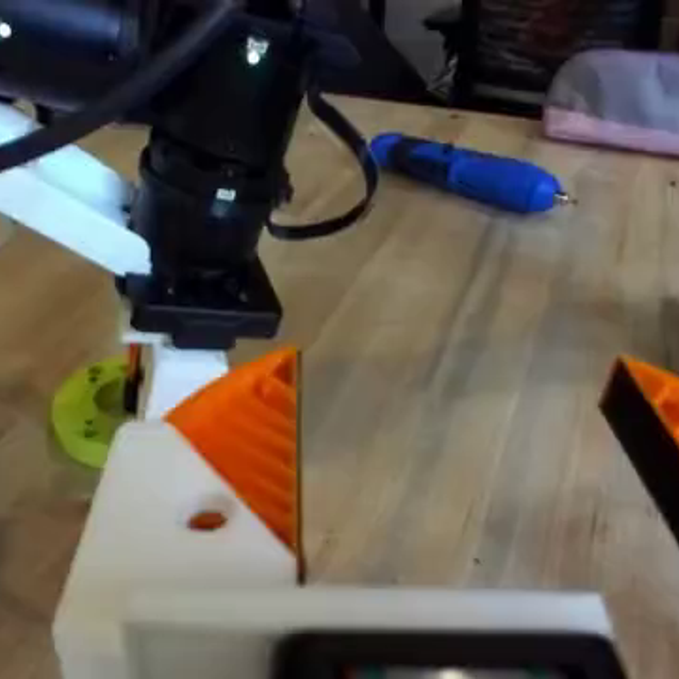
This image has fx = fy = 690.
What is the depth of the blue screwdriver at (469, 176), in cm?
65.9
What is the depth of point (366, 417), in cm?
42.8
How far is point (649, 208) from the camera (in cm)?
66.7
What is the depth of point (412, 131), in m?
0.850
